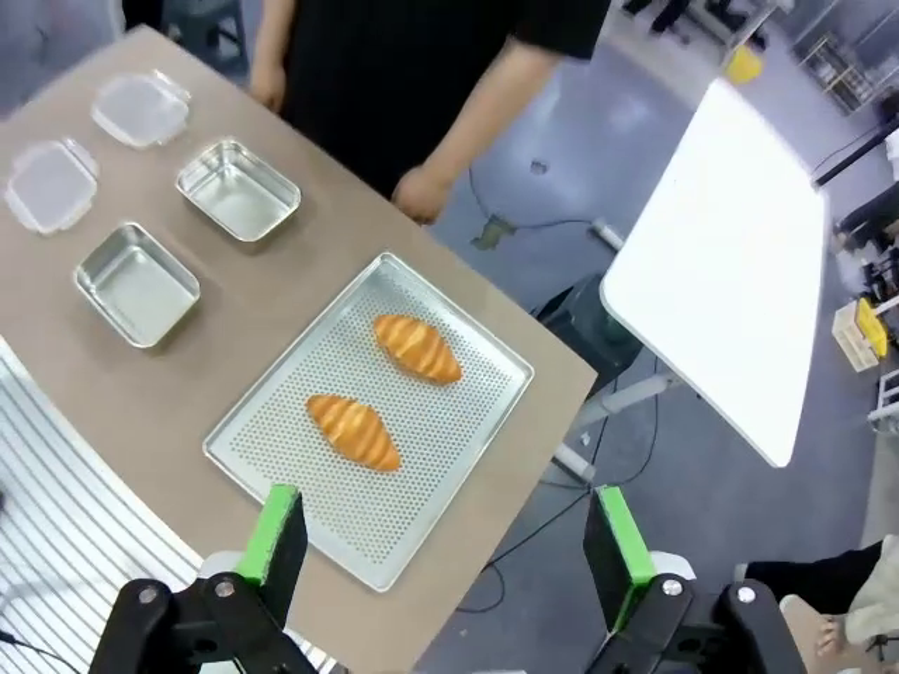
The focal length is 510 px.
From the gripper camera's point of view, where exactly is the croissant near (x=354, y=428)? Please answer with x, y, z in inches using the axes x right, y up, z backward.
Answer: [-4.9, -4.0, -25.2]
so where's the bread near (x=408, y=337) relative to the camera? x, y, z please, in inches, axes x right, y up, z backward.
Answer: [-2.4, 0.6, -27.9]
